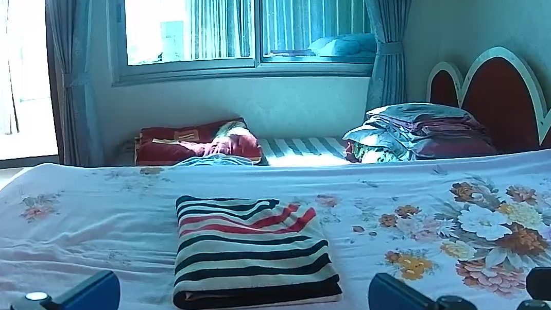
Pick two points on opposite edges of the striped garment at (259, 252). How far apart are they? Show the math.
Actual size ≈ 20.8 cm
Edge pixels: (177, 252), (327, 252)
Size in the image = 327 − 177 = 150 px
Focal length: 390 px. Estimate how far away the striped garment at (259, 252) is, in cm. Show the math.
Distance = focal length × actual size ÷ size in the image = 390 × 20.8 ÷ 150 = 54.1 cm
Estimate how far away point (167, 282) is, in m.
0.53
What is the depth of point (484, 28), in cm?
170.2
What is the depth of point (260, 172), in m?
0.94
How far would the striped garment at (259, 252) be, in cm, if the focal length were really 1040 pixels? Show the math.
Distance = focal length × actual size ÷ size in the image = 1040 × 20.8 ÷ 150 = 144.2 cm
